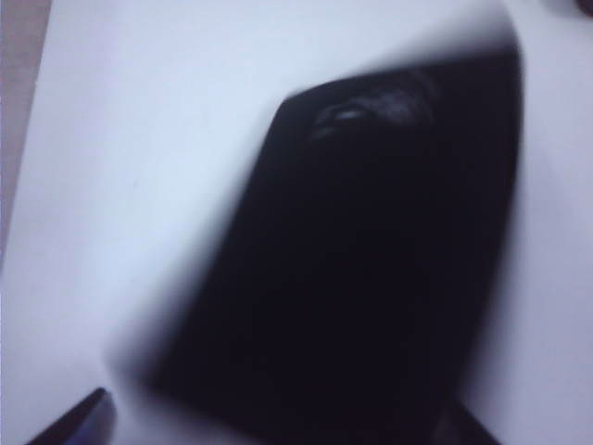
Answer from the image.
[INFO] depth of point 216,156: 0.160 m
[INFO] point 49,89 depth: 0.171 m
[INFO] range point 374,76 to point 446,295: 0.095 m
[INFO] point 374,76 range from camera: 0.176 m
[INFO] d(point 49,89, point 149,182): 0.063 m
